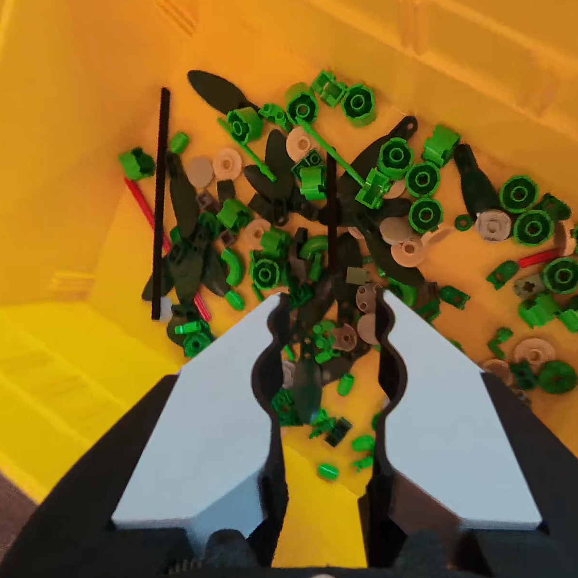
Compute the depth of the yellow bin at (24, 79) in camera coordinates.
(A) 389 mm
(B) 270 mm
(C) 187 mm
(C) 187 mm
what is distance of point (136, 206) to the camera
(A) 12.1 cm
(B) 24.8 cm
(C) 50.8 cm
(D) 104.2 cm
(B) 24.8 cm
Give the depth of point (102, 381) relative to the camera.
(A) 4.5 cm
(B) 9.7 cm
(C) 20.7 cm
(C) 20.7 cm
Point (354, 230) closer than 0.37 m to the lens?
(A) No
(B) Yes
(B) Yes
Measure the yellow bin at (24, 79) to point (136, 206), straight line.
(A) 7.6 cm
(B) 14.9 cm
(A) 7.6 cm
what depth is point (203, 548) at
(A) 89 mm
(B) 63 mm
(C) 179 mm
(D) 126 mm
(B) 63 mm
